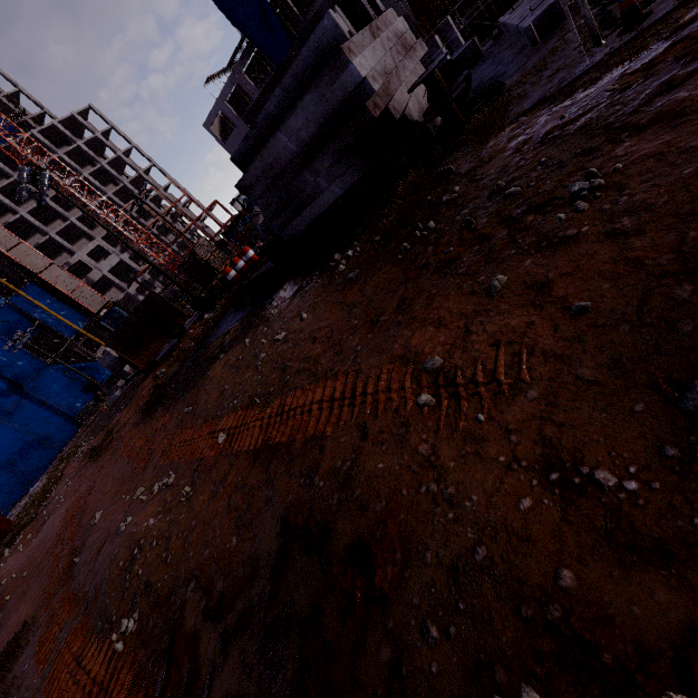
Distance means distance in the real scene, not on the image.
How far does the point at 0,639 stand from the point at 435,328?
10750mm

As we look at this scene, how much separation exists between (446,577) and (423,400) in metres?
1.06

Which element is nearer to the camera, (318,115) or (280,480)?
(280,480)

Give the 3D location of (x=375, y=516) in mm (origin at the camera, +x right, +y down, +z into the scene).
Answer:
(161, 1031, 2184)

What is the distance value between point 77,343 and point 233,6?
43294 mm

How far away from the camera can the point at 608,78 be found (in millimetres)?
3827

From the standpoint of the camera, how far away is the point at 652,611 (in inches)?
47.0

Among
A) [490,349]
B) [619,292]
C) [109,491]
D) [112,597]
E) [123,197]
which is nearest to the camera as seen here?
[619,292]

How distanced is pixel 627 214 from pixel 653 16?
11.4 ft

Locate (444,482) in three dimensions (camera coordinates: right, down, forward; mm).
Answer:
(539, 753, 2014)

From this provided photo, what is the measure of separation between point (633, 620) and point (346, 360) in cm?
297

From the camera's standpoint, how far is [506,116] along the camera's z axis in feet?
16.0

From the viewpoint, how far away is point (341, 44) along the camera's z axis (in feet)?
21.0

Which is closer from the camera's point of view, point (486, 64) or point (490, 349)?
point (490, 349)

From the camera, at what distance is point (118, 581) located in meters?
4.08

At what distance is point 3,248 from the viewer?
47.3m

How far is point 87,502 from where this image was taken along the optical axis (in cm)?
948

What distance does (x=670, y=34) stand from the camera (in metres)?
3.50

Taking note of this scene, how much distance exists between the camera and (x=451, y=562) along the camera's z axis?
1716 millimetres

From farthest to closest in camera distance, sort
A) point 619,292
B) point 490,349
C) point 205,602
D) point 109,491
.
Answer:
1. point 109,491
2. point 205,602
3. point 490,349
4. point 619,292

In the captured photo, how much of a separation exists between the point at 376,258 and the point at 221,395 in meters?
3.66

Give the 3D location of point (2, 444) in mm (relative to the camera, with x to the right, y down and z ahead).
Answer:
(-39800, 10978, 40723)

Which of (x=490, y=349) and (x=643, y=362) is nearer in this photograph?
(x=643, y=362)
